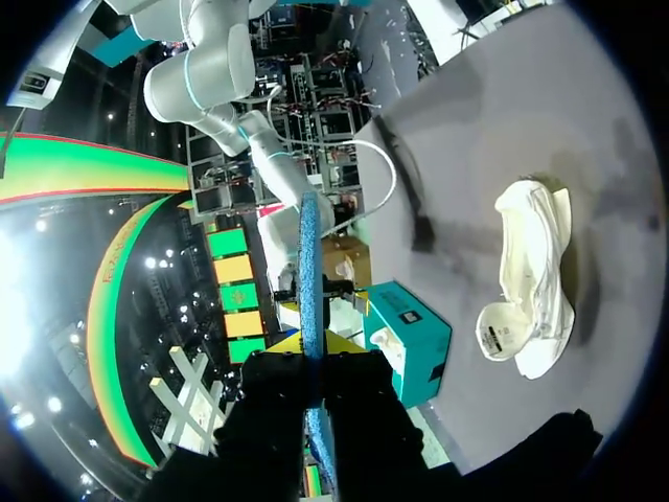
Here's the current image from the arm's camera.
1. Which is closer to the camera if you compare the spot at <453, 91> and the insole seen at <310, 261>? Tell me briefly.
Should be the insole seen at <310, 261>.
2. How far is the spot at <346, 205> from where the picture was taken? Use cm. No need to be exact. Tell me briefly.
375 centimeters, roughly.
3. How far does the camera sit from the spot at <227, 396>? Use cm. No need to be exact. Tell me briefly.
Roughly 558 centimeters from the viewpoint.
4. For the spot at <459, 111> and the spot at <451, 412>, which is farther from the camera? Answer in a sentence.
The spot at <451, 412> is the farther one.
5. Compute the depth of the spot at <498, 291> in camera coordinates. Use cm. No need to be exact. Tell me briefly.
Looks like 32 centimeters.
